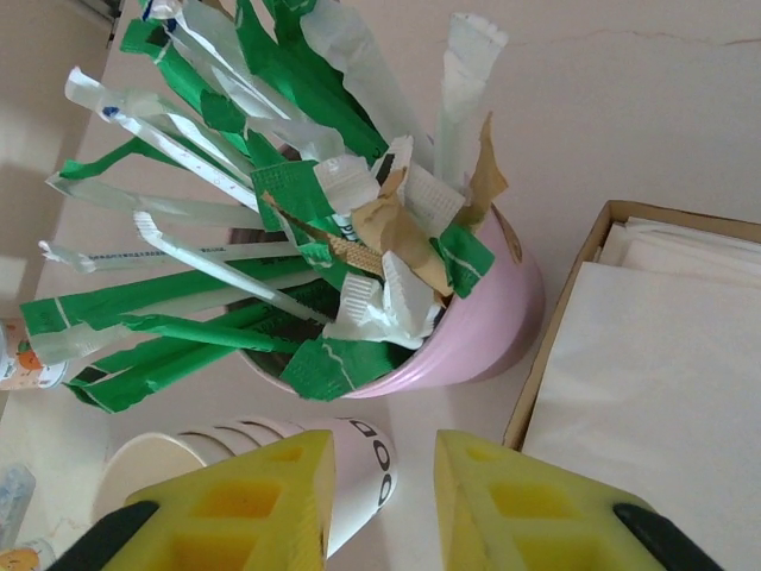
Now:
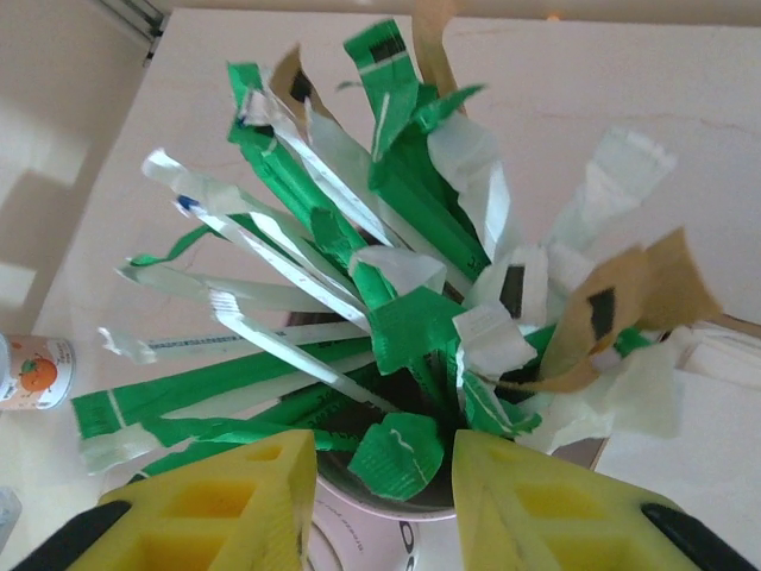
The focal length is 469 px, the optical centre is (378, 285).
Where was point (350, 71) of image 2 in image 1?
hidden
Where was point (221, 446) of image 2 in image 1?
[163, 342]
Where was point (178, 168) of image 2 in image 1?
[99, 87]
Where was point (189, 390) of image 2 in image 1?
[132, 297]
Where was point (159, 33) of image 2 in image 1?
[118, 14]
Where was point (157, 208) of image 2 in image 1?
[132, 184]
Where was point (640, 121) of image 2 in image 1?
[577, 40]
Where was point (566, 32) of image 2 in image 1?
out of view
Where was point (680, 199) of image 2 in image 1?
[618, 110]
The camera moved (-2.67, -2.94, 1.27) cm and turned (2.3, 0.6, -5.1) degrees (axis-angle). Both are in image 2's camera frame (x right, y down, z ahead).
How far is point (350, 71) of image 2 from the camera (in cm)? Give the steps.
Match in image 1: hidden, so can't triangulate
Estimated depth ≈ 39.5 cm
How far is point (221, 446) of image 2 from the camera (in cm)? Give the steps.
Match in image 1: (163, 342)
Lens distortion: small
Without the rotation = (163, 342) rotated by (-2.3, -0.6, 5.1) degrees = (151, 342)
Parallax in y = 342 - 446 = -104 px
Pixels from centre = 342 - 285 = 57 px
Depth = (focal length × move down - pixels from centre × move ahead) / parallax = (469 × (-2.94) - 57 × 1.27) / (-104) = (-1378.86 - 72.39) / (-104) = -1451.25 / (-104) = 14.0 cm
